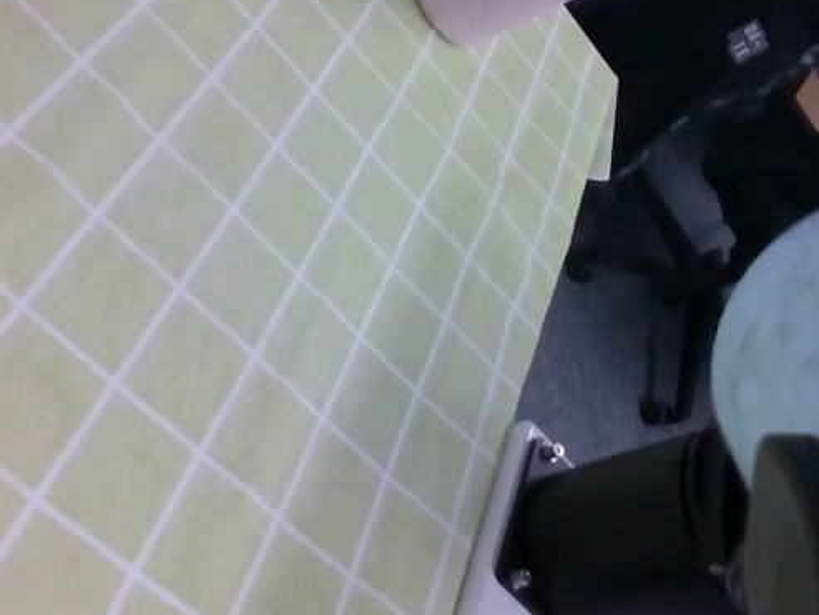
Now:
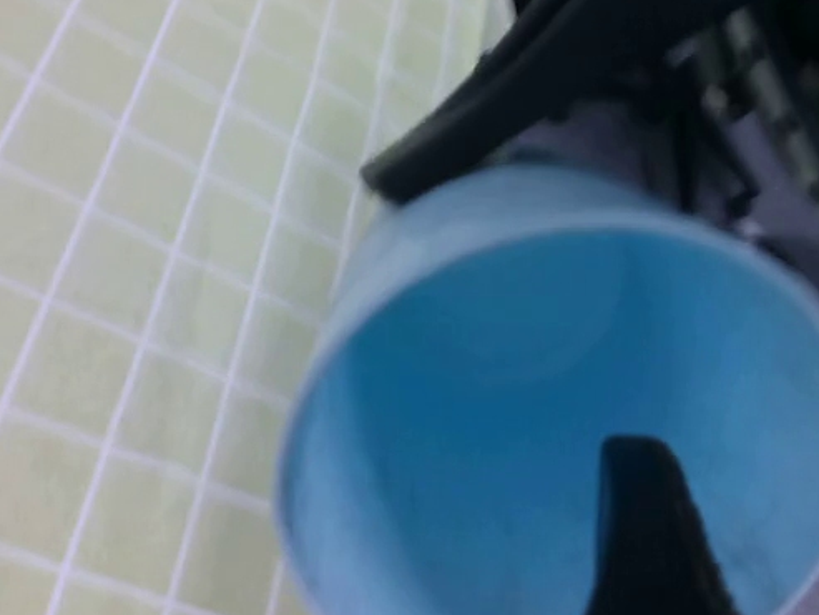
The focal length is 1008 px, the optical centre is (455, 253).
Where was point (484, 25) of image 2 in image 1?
[595, 151]
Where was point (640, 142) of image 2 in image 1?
[650, 316]
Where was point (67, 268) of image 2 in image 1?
[202, 263]
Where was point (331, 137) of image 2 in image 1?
[453, 210]
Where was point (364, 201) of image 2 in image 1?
[470, 282]
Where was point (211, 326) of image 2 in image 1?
[317, 360]
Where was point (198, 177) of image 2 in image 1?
[333, 211]
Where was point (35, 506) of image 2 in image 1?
[122, 494]
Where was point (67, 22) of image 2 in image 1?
[250, 32]
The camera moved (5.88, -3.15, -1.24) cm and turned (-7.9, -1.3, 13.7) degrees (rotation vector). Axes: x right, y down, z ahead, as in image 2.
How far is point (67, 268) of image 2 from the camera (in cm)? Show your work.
Same point in image 1: (202, 263)
Lens distortion: small
Corrected for the turn = (202, 263) rotated by (7.9, 1.3, -13.7) degrees = (218, 182)
Disparity in x = 218 - 67 = 151 px
Pixels from centre = 218 - 455 = -237 px
Depth = (focal length * move right - pixels from centre * move ahead) / disparity = (1008 * 5.88 - (-237) * (-1.24)) / 151 = (5927.04 - 293.88) / 151 = 5633.16 / 151 = 37.3 cm
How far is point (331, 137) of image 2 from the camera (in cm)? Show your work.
Same point in image 1: (453, 210)
Lens distortion: small
Corrected for the turn = (453, 210) rotated by (7.9, 1.3, -13.7) degrees = (449, 69)
Disparity in x = 449 - 331 = 118 px
Pixels from centre = 449 - 455 = -6 px
Depth = (focal length * move right - pixels from centre * move ahead) / disparity = (1008 * 5.88 - (-6) * (-1.24)) / 118 = (5927.04 - 7.44) / 118 = 5919.6 / 118 = 50.2 cm
